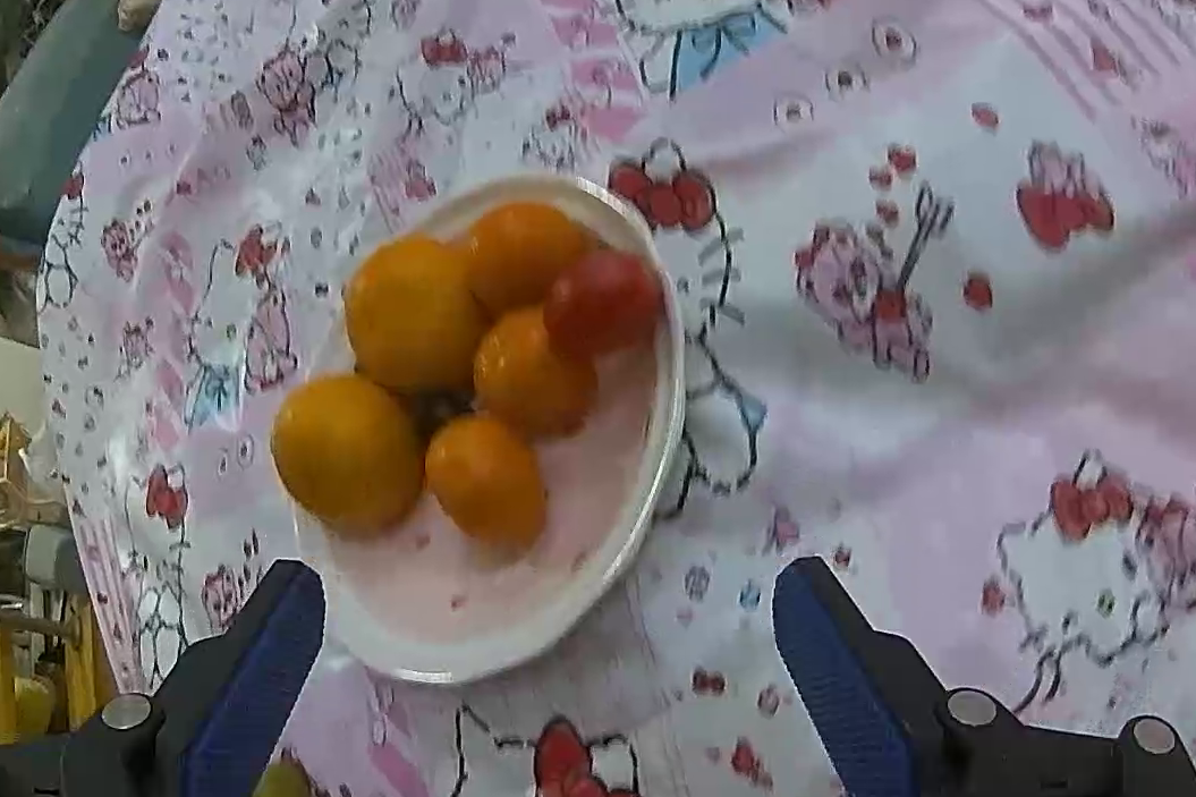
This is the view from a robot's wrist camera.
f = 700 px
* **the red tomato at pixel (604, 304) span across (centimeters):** 3.8
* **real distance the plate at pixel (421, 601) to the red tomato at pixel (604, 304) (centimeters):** 13.6
